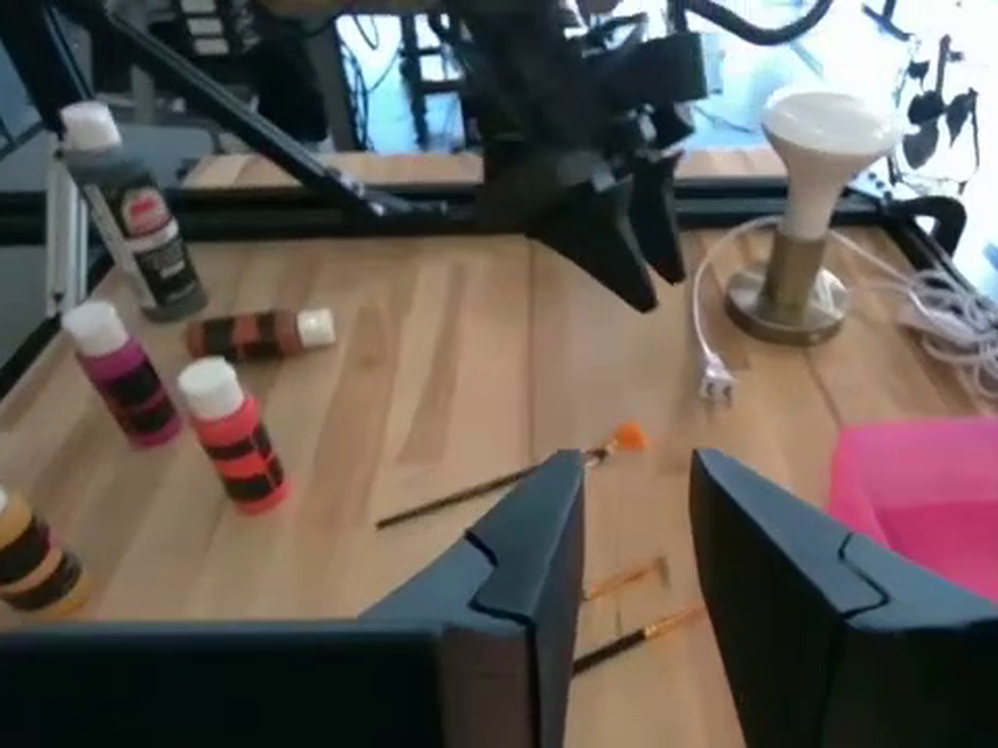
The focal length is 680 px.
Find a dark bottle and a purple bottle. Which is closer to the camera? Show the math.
Dark bottle: pixel (121, 194), depth ~ 46.9 cm
Purple bottle: pixel (113, 356), depth ~ 39.7 cm
Depths: 39.7 < 46.9
Closer to the camera: purple bottle
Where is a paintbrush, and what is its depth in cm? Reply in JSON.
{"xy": [628, 437], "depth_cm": 45.5}
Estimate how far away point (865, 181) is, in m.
0.70
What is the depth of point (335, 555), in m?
0.39
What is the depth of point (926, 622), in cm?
5.8
